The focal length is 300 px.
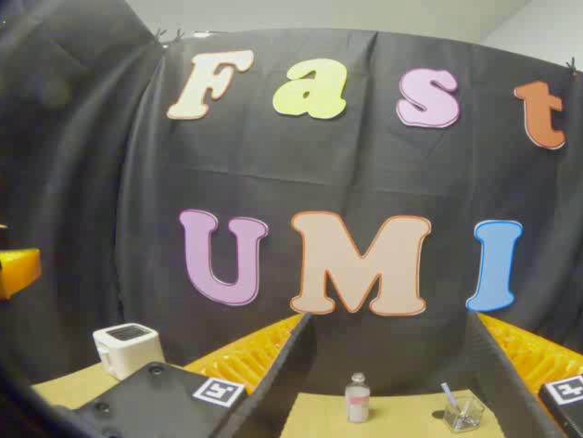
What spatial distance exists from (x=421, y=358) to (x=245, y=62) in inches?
45.76

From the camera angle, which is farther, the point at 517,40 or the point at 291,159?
the point at 517,40

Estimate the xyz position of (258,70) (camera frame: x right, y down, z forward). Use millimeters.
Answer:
(-141, -519, 851)

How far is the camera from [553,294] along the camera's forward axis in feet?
1.940

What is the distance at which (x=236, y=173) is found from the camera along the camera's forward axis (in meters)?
0.847

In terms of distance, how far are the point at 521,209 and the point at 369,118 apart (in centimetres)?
54.2

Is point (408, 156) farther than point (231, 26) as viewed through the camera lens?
No

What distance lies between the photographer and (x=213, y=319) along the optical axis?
856mm

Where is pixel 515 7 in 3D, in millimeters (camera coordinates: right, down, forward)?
(1475, -1791, 1198)

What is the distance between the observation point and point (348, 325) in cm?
77.9

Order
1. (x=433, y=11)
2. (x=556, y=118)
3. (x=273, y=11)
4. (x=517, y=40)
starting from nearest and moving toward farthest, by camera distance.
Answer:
(x=556, y=118) → (x=517, y=40) → (x=433, y=11) → (x=273, y=11)

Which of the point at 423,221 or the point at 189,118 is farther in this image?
the point at 189,118

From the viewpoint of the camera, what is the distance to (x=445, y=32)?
5.832 ft

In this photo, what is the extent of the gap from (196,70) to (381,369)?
120.0 cm

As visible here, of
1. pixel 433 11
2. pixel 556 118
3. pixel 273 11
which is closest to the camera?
pixel 556 118

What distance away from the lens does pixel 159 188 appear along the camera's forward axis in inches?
34.79

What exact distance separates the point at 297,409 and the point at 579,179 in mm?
1164

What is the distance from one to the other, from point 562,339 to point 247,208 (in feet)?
3.521

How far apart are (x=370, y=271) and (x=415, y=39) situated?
0.888 meters

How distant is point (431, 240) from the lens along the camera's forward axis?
2.409 feet

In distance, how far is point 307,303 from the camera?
805mm

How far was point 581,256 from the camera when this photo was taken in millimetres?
576

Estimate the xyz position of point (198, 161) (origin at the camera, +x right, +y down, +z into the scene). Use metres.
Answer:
(-0.290, -0.184, 0.867)
